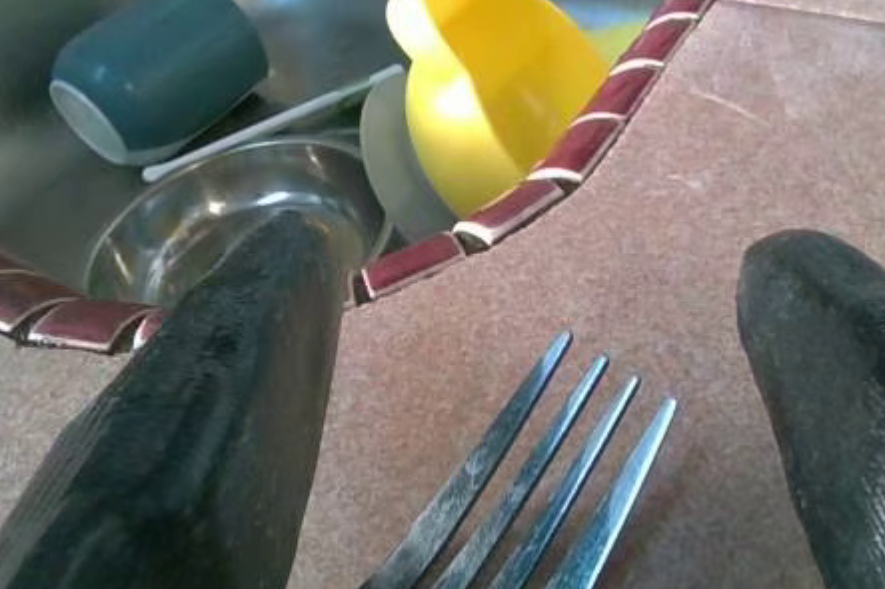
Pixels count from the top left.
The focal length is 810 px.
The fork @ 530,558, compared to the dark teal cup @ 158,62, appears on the right side in the image.
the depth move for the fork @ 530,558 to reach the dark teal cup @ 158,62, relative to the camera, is farther
